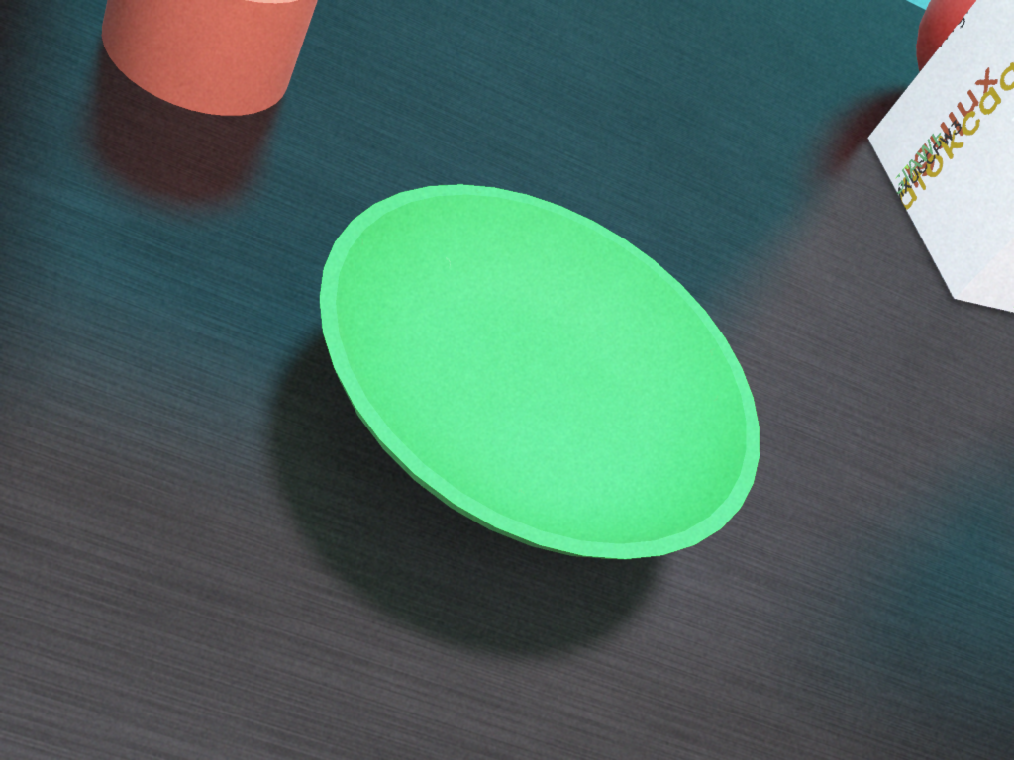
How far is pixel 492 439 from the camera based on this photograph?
0.229 m

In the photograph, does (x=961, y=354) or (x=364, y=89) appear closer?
(x=364, y=89)

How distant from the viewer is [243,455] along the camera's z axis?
20.8 cm

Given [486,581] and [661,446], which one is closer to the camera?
[486,581]

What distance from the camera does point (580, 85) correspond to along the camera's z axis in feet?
1.110

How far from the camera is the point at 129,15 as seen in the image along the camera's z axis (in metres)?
0.252

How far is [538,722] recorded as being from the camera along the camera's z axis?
198 mm

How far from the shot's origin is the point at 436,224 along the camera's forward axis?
0.816 feet

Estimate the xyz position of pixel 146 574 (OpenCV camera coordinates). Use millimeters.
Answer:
(-57, 31, 186)

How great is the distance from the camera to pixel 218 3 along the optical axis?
0.243 metres

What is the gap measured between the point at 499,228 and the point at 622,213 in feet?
0.191

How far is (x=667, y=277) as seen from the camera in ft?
0.859

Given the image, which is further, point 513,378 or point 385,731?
point 513,378

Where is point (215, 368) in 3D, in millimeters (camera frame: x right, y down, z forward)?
(-54, -2, 218)

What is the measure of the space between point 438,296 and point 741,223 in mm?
114

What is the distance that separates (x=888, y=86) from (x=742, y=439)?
24.2 cm

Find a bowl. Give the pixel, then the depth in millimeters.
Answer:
(539, 372), 247 millimeters

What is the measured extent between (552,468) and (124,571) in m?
0.084
